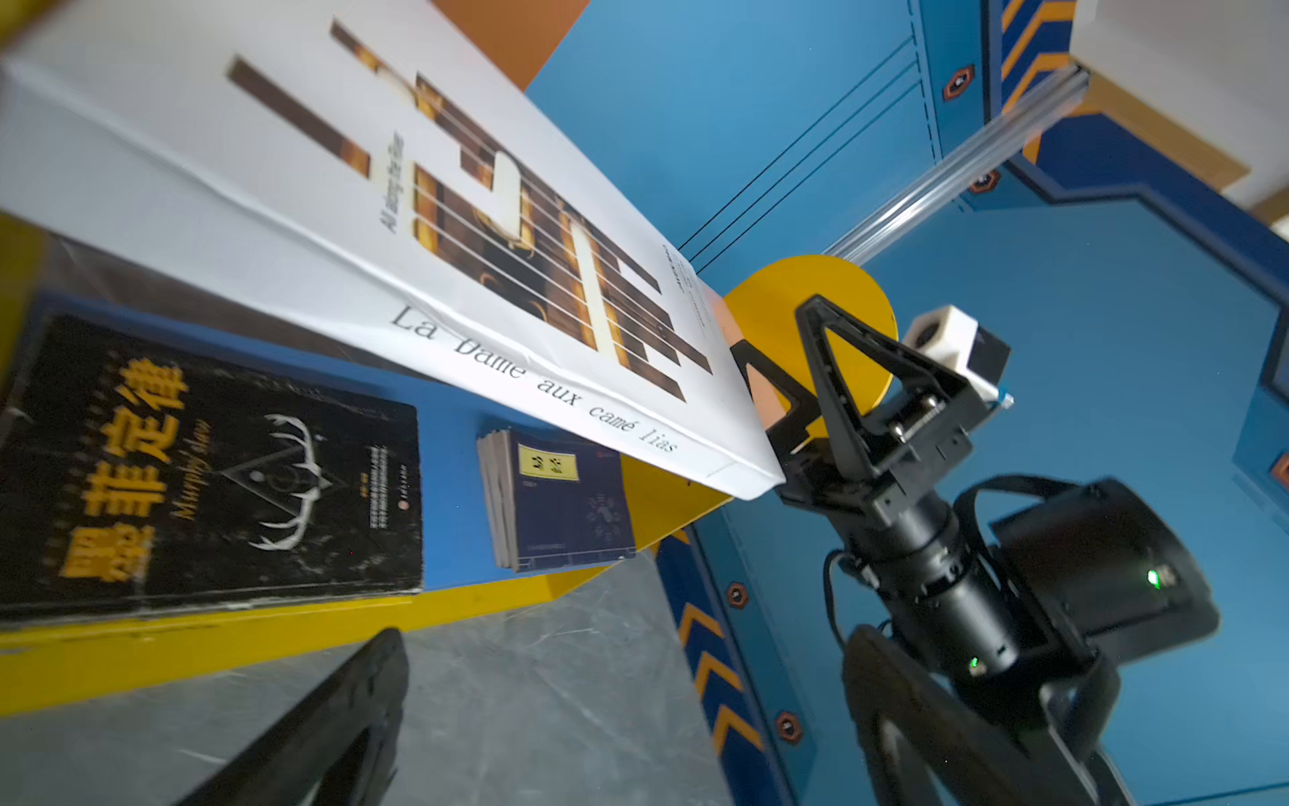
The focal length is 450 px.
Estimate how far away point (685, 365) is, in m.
0.207
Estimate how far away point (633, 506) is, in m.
0.573
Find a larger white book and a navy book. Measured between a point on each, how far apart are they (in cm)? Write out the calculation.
Larger white book: pixel (302, 152), depth ≈ 9.3 cm
Navy book: pixel (552, 479), depth ≈ 50.1 cm
Offset in the image plane ≈ 13.5 cm
Depth offset = 50.1 - 9.3 = 40.8 cm
Total distance = √(offset in the image plane² + depth offset²) = √(13.5² + 40.8²) = 43.0 cm
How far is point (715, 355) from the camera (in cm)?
25.5
